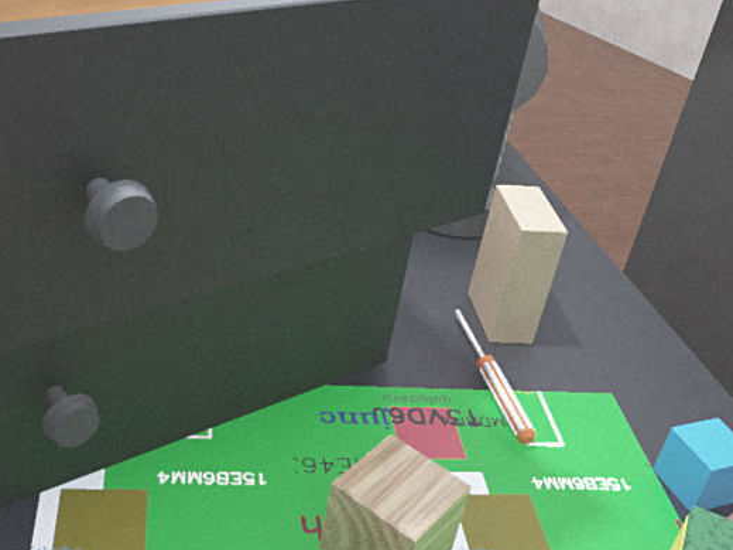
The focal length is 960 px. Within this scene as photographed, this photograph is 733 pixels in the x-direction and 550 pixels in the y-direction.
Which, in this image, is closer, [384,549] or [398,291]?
[384,549]

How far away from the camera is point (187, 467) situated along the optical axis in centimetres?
55.5

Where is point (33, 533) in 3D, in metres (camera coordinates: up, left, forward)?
(-0.137, 0.176, 0.499)

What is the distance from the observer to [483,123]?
50.3 centimetres

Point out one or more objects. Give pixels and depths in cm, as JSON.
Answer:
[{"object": "box", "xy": [516, 263], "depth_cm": 67.0}, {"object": "block", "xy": [393, 518], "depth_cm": 48.0}, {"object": "cube", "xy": [705, 464], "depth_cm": 58.1}, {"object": "screwdriver", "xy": [502, 390], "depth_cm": 64.2}]

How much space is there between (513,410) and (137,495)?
24.5 cm

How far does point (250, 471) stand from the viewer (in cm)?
56.1

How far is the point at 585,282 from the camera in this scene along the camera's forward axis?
0.799m

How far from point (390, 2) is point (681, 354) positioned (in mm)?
429

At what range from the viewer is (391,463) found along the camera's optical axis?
0.512m

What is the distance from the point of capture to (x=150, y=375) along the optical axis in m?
0.518

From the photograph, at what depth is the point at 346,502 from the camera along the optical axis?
49.3 centimetres

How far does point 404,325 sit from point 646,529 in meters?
0.219

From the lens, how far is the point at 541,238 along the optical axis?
661 millimetres

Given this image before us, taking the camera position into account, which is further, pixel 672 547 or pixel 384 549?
pixel 672 547

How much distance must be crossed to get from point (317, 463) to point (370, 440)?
0.136ft

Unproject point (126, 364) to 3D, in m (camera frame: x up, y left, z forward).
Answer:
(-0.047, 0.127, 0.501)

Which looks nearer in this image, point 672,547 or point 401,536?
point 401,536
